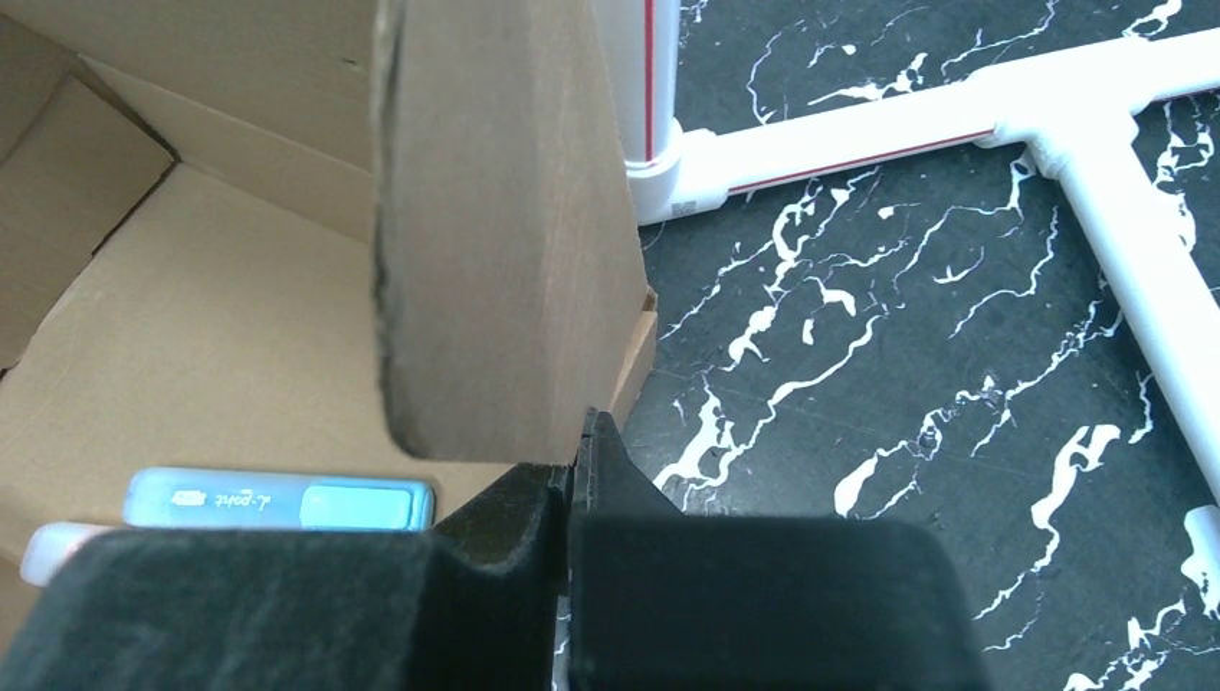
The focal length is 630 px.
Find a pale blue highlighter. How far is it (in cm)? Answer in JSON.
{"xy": [180, 497], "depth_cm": 23.3}
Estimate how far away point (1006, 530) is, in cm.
23.1
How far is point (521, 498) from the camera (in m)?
0.090
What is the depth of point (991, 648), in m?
0.219
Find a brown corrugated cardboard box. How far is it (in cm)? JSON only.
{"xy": [189, 351], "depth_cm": 26.9}
